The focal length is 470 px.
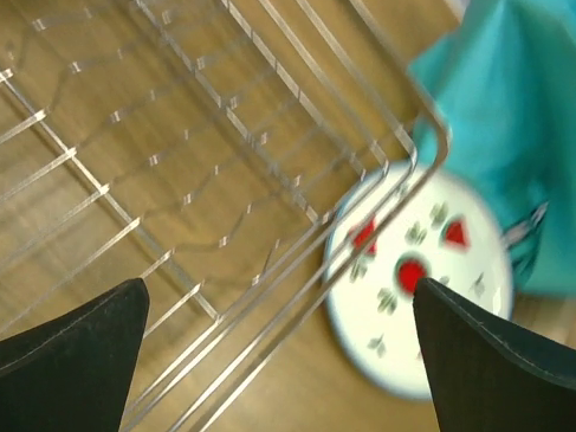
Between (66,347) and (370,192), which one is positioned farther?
(370,192)

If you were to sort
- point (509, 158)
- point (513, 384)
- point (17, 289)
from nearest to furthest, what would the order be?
point (513, 384)
point (17, 289)
point (509, 158)

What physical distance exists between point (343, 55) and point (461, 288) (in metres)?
0.247

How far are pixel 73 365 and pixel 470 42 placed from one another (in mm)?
369

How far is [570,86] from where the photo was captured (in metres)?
0.338

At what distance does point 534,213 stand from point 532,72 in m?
0.146

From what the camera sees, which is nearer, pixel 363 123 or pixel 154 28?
pixel 154 28

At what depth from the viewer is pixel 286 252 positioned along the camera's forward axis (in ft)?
1.234

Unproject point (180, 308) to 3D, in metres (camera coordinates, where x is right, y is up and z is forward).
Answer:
(-0.078, -0.067, 0.338)

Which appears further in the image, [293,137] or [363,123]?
[363,123]

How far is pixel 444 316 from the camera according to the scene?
0.386 feet

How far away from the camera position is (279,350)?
0.363m

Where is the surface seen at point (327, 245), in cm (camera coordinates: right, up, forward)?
(3.2, -2.5, 38.5)

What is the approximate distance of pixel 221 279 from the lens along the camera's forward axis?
35.4 cm

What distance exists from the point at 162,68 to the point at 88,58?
0.053m

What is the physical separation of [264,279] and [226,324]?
4.5cm

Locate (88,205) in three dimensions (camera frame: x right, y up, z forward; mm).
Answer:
(-139, 7, 325)

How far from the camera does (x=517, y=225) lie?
44.7 centimetres

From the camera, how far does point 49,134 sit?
1.061 ft

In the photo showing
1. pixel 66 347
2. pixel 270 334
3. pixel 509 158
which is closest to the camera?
pixel 66 347

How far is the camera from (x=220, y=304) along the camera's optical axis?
0.351 m

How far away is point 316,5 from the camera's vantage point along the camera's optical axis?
0.437 m

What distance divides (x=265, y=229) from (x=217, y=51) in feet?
0.499
